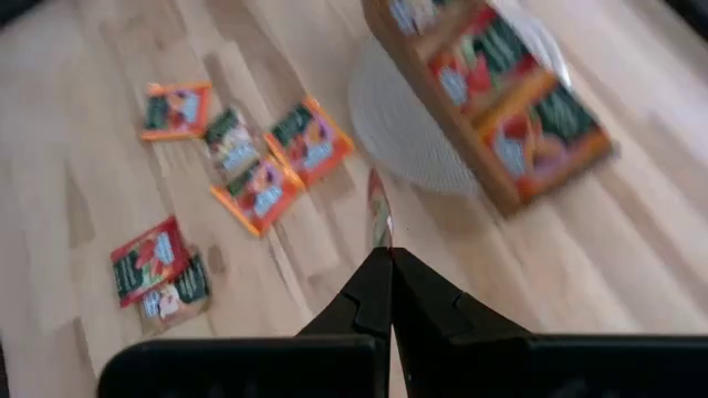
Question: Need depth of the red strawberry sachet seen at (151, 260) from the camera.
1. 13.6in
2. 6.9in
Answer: 1.

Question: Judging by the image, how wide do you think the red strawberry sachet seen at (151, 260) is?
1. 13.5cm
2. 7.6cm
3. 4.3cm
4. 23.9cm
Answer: 2.

